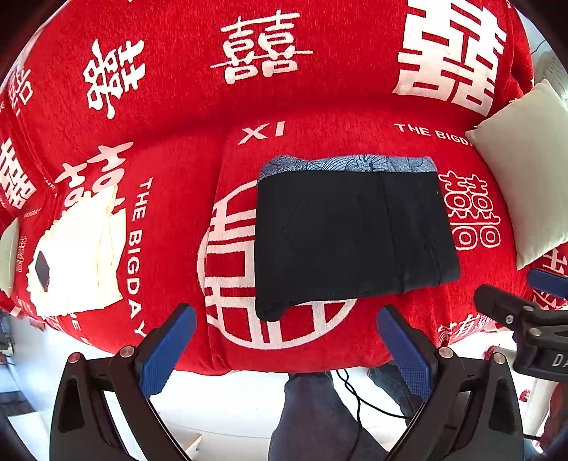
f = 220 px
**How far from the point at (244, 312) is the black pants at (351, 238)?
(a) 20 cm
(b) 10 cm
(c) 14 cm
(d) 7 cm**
(a) 20 cm

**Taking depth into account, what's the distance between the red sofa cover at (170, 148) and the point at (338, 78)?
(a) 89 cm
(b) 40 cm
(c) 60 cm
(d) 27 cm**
(b) 40 cm

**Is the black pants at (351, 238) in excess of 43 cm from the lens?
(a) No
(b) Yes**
(a) No

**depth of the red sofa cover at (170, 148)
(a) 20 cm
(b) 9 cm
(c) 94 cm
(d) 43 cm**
(d) 43 cm

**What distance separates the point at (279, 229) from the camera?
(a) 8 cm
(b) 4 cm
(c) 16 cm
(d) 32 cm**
(d) 32 cm

